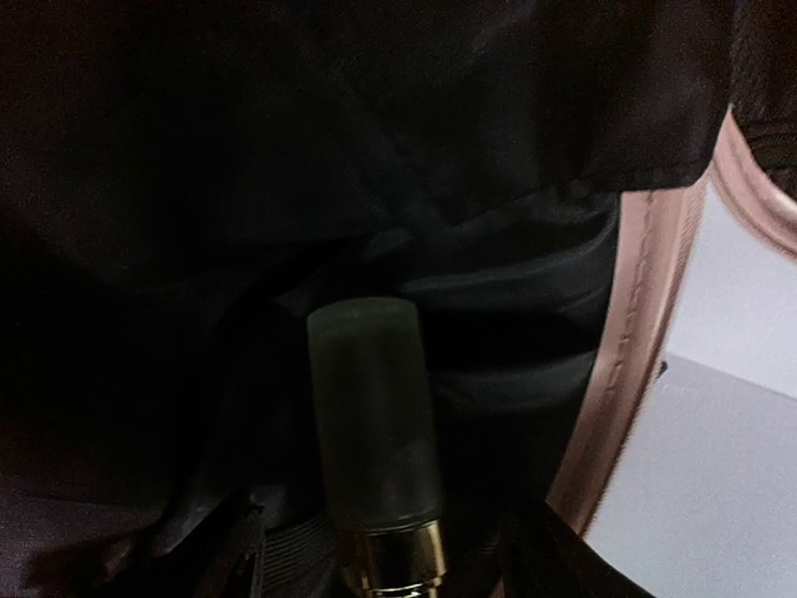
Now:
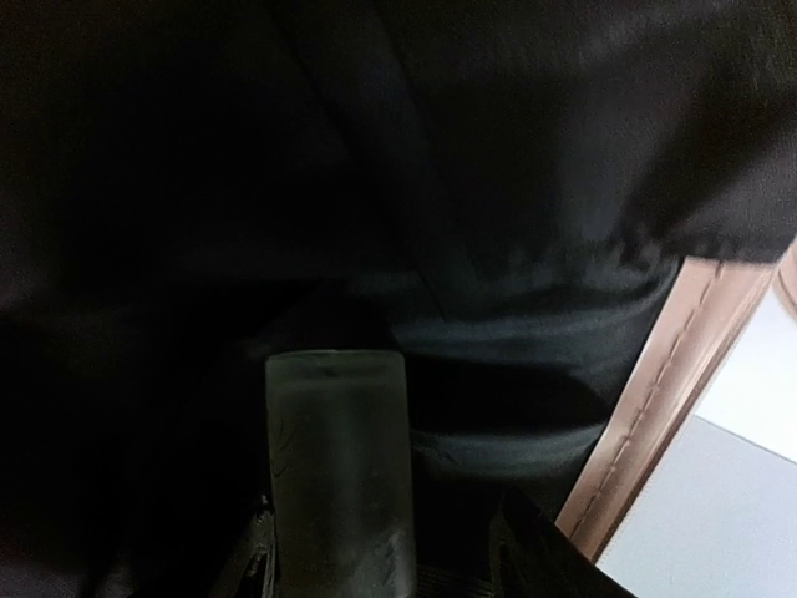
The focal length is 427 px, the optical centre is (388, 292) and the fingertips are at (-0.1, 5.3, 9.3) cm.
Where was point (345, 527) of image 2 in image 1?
[375, 447]
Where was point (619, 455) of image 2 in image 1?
[614, 378]
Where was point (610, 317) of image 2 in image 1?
[574, 251]
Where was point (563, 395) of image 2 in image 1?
[554, 329]
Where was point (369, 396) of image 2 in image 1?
[386, 338]
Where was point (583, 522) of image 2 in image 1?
[591, 446]
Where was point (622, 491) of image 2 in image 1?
[622, 411]
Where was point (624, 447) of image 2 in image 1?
[617, 371]
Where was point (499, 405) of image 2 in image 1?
[503, 344]
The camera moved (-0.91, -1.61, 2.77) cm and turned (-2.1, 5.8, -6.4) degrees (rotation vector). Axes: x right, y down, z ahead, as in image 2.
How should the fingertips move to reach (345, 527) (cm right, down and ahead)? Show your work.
In image 1: (375, 447)
Lens distortion: too large to triangulate
Depth by eye ≈ 7.6 cm
Right of the camera ≈ -0.8 cm
Down from the camera ≈ 4.7 cm
From the fingertips = (right, down, depth) − fingertips = (-0.8, 4.7, 7.6) − (-0.1, 5.3, 9.3) = (-0.7, -0.6, -1.7) cm
Between the fingers? maybe
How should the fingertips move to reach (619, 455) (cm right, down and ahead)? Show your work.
In image 1: (614, 378)
Lens distortion: too large to triangulate
Depth by eye ≈ 10.5 cm
Right of the camera ≈ 6.7 cm
Down from the camera ≈ 4.7 cm
From the fingertips = (right, down, depth) − fingertips = (6.7, 4.7, 10.5) − (-0.1, 5.3, 9.3) = (6.8, -0.6, 1.2) cm
Between the fingers? no
